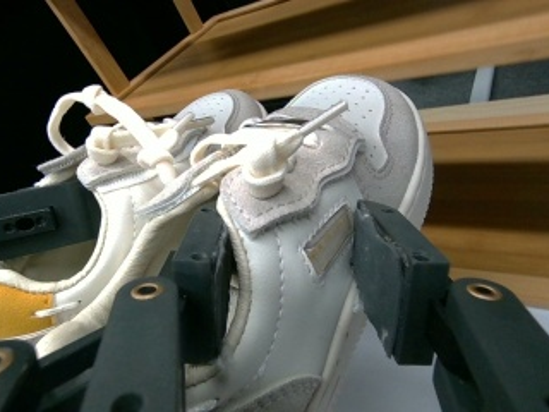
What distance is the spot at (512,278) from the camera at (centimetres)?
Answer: 27.0 centimetres
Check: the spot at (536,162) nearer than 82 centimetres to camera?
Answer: yes
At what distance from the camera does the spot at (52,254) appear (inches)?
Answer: 5.5 inches
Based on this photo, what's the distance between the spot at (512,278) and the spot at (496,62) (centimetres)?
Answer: 17.4 centimetres
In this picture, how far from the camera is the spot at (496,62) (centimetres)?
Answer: 16.1 centimetres
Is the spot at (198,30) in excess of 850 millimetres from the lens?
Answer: no
